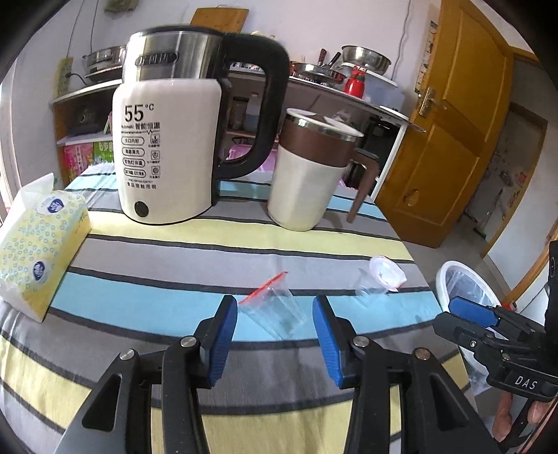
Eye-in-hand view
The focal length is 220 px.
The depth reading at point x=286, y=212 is 9.9 inches.
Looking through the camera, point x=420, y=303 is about 8.6 inches away.
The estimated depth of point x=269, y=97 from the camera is 7.2 inches.
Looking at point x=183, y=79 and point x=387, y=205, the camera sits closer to point x=183, y=79.
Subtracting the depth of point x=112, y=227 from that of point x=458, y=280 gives 4.8 inches.
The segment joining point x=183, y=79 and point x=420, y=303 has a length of 14.1 inches.
